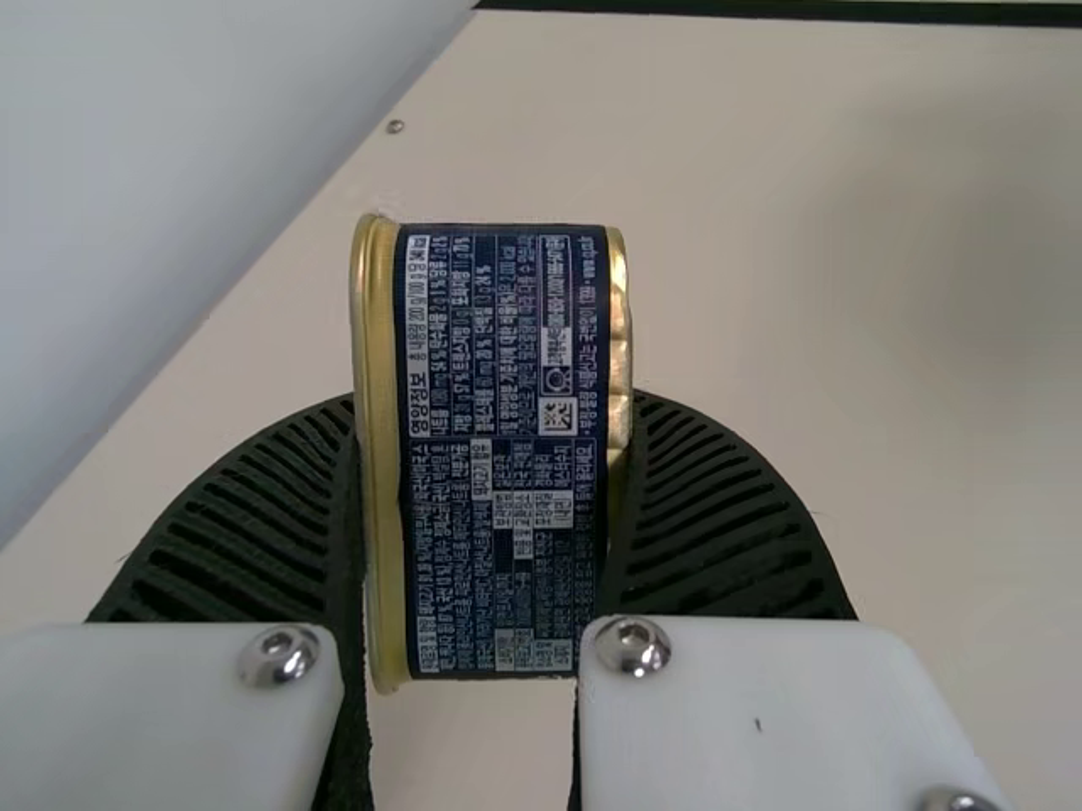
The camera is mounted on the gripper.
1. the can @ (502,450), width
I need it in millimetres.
approximately 45 millimetres
